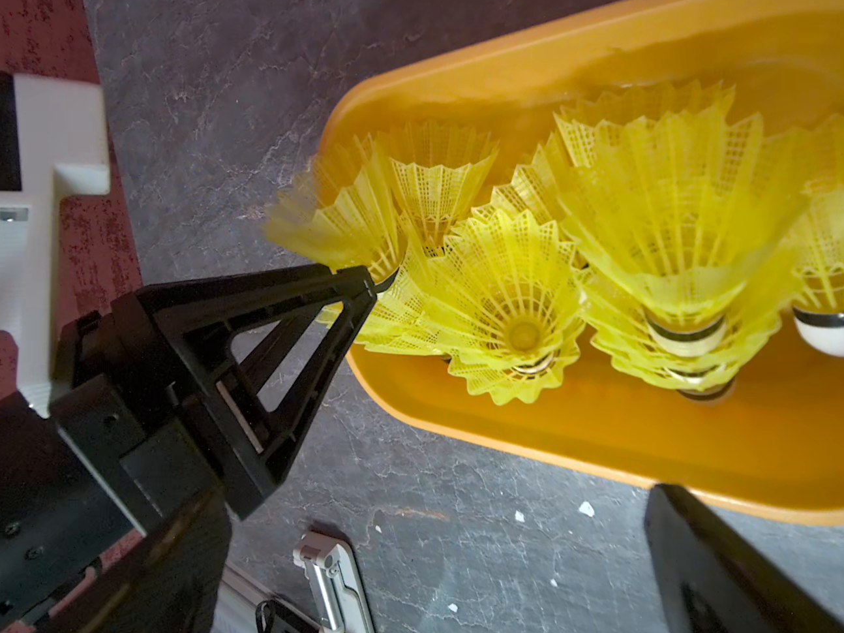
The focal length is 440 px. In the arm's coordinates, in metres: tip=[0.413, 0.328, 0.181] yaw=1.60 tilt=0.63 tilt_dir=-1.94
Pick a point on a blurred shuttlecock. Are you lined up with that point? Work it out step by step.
Blurred shuttlecock: at (333, 221)
Where the gripper would land if lowered vertically: (576, 352)
Gap right in the picture ≈ -0.109 m
Gap up in the picture ≈ 0.042 m
Picture right, in the arm's axes = (cos(yaw), sin(yaw)) = (cos(1.60), sin(1.60)) = (-0.029, 1.000)
Picture up, in the arm's axes = (-sin(yaw), cos(yaw)) = (-1.000, -0.029)
Move = gap right × picture right + gap up × picture up = -0.109 × (-0.029, 1.000) + 0.042 × (-1.000, -0.029) = (-0.039, -0.110) m
Goal = tip + move = (0.413, 0.328) + (-0.039, -0.110) = (0.374, 0.218) m
Distance to move = √((-0.039)² + (-0.110)²) = 0.117 m
Lined up (within 0.02 m)? 0.117 ≥ 0.02, so no
